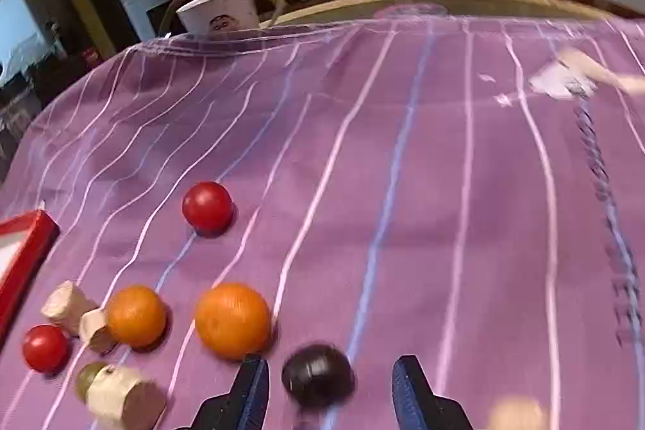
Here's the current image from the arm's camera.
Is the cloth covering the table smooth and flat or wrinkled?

Somewhat wrinkled

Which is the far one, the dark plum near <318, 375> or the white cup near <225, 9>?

The white cup.

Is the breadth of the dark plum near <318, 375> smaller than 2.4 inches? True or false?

True.

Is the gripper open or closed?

The gripper is open.

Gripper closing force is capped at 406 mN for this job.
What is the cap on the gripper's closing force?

The gripper's closing force is capped at 406 mN.

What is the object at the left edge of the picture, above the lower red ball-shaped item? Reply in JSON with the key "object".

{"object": "red-framed item with a pale inside"}

